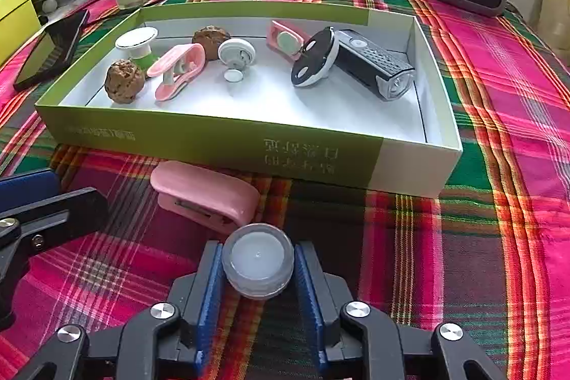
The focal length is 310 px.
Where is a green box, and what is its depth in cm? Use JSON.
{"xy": [332, 130], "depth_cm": 12.2}
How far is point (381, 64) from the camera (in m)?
0.17
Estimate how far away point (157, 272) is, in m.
0.13
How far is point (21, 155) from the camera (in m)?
0.19
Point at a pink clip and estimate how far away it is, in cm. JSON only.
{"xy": [182, 64], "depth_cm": 20.8}
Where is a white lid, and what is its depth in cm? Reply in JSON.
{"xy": [259, 254], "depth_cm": 11.3}
